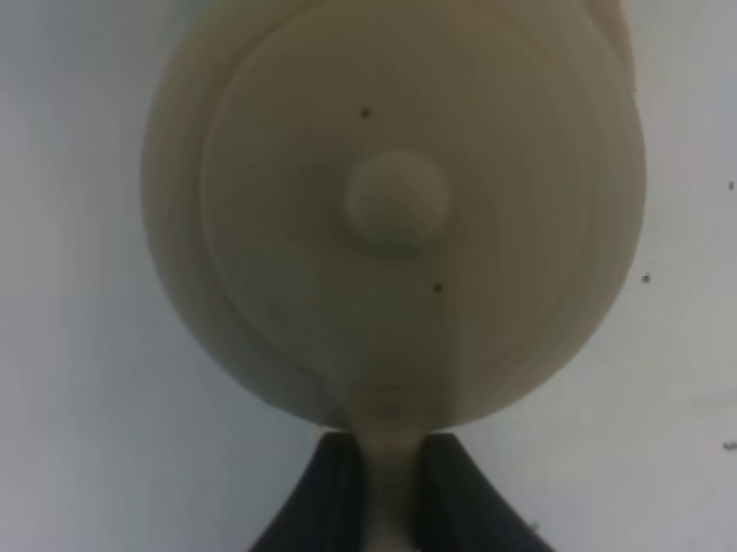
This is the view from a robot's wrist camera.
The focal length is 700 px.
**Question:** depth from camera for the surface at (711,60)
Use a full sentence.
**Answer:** In this image, the depth of the surface at (711,60) is roughly 182 mm.

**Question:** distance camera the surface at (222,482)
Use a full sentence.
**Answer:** The camera is separated from the surface at (222,482) by 230 mm.

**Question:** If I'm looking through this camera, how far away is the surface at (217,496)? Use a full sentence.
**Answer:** From where the picture was taken, the surface at (217,496) is about 232 mm away.

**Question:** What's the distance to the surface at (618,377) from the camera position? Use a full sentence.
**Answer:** By my estimate, the surface at (618,377) is 209 mm from the camera.

